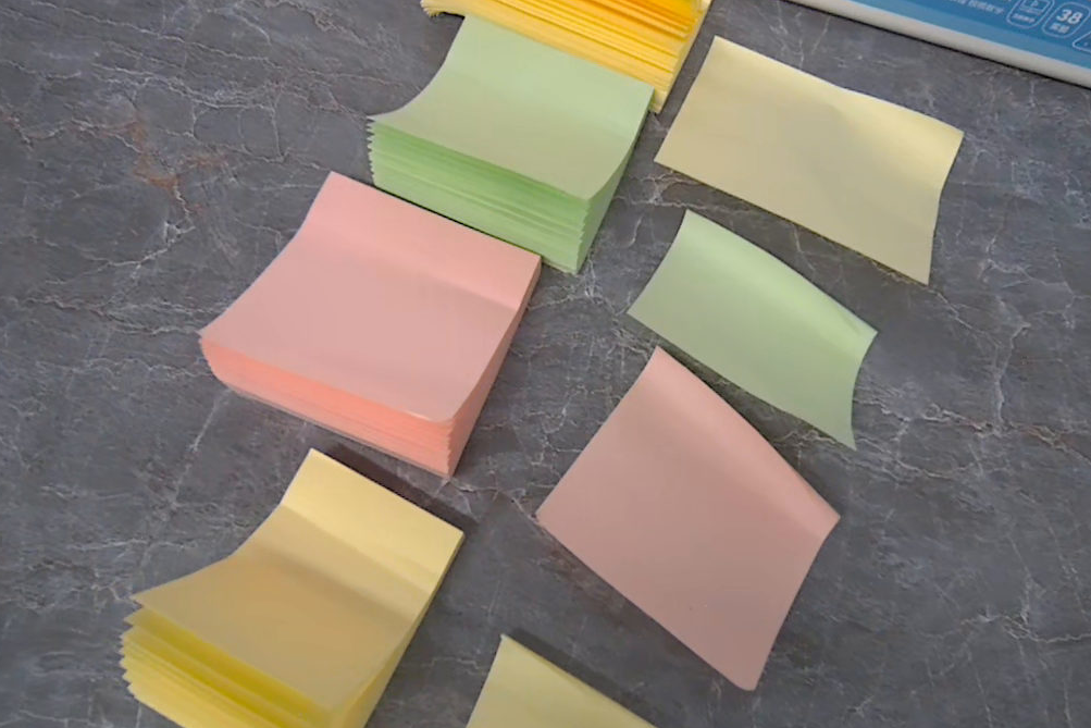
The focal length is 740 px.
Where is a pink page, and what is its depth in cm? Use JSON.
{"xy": [684, 513], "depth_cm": 22.7}
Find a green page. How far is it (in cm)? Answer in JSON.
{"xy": [728, 304], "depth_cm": 25.4}
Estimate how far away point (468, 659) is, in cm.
21.9
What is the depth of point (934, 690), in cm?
22.2
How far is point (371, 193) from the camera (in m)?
0.254
